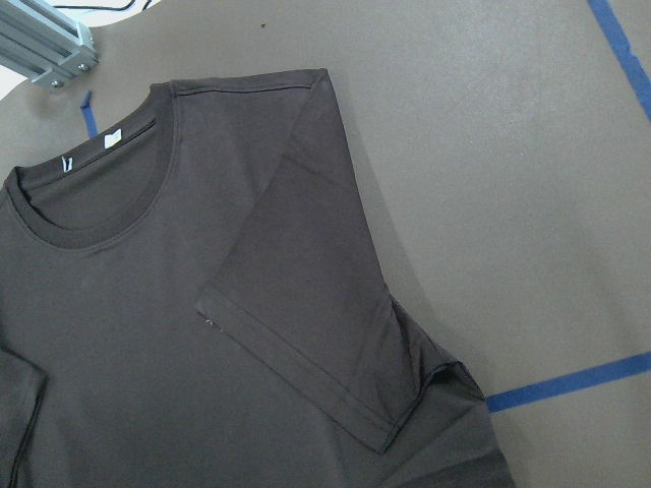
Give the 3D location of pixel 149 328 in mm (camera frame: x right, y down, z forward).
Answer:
(-144, 70, 380)

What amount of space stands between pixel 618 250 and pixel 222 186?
0.28m

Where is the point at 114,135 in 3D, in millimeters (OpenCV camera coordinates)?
(-190, -96, 422)

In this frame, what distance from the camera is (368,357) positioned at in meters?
0.31

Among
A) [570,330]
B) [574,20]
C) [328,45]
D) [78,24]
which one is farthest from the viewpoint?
[78,24]

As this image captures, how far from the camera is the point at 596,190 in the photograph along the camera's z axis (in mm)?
284

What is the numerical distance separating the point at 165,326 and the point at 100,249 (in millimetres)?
98

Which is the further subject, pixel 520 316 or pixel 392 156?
pixel 392 156

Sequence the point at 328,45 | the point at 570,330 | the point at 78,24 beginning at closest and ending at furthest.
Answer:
1. the point at 570,330
2. the point at 328,45
3. the point at 78,24

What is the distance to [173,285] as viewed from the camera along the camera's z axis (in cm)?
37.8

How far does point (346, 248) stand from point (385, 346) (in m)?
0.07

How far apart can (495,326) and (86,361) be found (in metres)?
0.33

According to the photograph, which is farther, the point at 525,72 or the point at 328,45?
the point at 328,45

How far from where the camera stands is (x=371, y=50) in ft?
1.14

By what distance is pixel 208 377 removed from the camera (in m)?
0.35

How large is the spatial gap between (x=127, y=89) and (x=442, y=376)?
360mm

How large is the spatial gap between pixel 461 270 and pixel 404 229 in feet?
0.15

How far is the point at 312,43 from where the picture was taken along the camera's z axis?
0.37 m

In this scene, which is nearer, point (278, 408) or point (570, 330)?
point (570, 330)

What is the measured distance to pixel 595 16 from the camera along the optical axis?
0.976ft

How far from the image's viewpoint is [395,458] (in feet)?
0.98

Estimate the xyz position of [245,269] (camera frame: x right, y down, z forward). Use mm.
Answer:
(-62, 21, 357)

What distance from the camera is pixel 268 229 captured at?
0.36m
